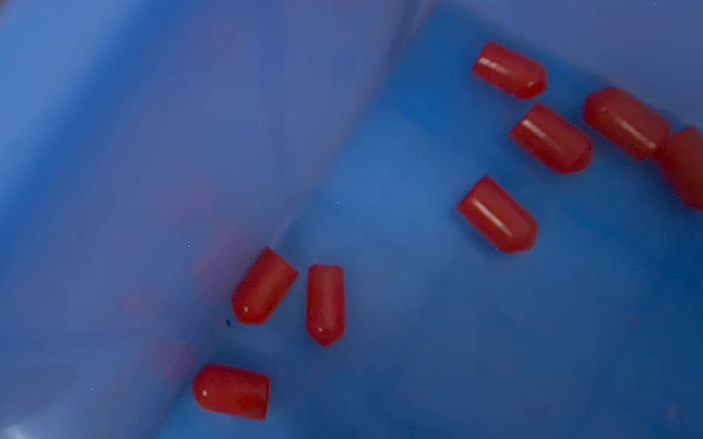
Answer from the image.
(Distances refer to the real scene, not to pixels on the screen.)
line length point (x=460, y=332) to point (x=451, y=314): 0.005 m
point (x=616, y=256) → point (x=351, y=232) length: 0.068 m
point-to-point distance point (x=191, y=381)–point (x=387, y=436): 0.053 m
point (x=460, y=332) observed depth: 0.143 m
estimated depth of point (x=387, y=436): 0.137 m
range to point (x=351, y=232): 0.145 m
